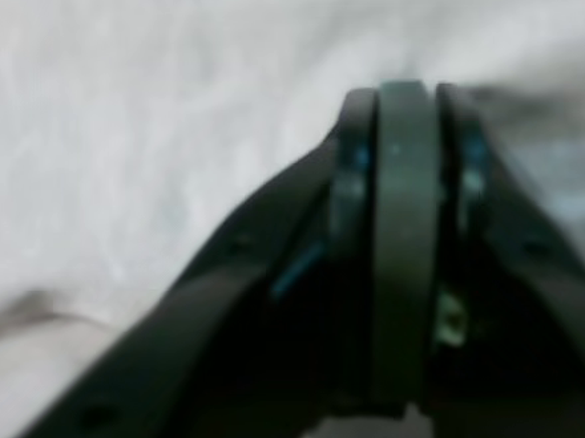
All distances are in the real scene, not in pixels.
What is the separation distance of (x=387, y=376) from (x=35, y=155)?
96 mm

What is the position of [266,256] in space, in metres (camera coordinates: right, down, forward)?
(-0.003, 0.004, 0.086)

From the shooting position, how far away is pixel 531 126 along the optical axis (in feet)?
0.42

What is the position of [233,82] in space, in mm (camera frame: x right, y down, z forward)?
(-11, -28, 149)

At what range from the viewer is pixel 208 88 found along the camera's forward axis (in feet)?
0.49

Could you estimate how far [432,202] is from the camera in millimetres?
92

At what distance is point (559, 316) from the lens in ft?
0.23

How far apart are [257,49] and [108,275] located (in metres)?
0.05

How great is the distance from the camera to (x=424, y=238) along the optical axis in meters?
0.09

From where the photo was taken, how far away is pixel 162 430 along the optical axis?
0.211ft

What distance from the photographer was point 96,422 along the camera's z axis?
0.07m

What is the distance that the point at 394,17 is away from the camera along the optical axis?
138mm

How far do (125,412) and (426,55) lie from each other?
9.3 centimetres

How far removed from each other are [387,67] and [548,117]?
0.106 ft

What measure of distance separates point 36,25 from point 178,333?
0.357 feet

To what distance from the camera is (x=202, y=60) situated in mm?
150

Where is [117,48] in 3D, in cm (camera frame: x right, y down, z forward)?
(-3.5, -3.5, 15.5)

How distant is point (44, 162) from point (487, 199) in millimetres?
101
